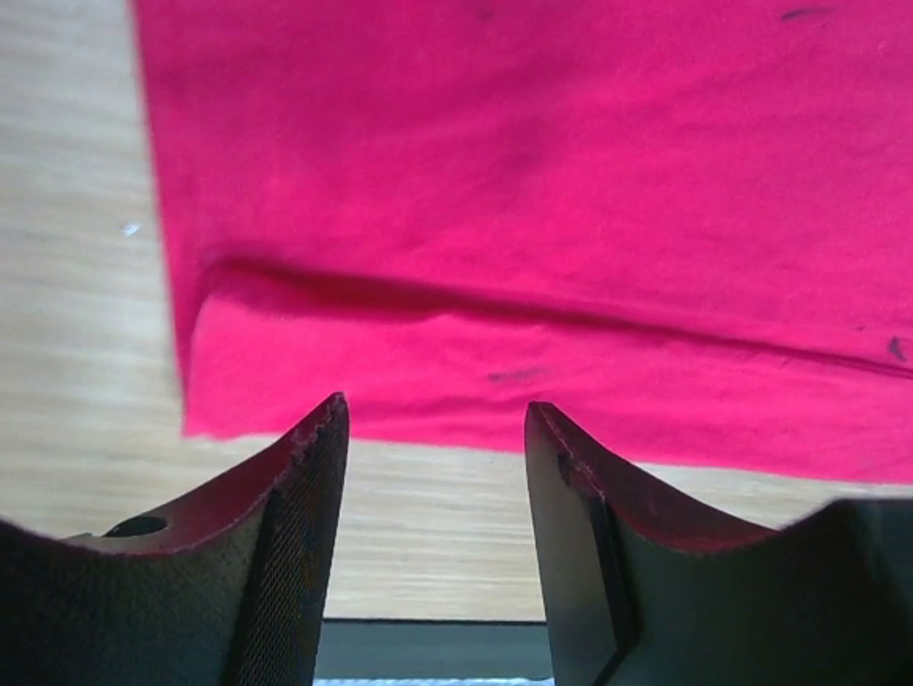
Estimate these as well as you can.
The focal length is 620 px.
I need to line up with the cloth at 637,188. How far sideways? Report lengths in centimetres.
right: 5.8 centimetres
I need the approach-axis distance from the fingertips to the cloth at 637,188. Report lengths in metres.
roughly 0.067 metres
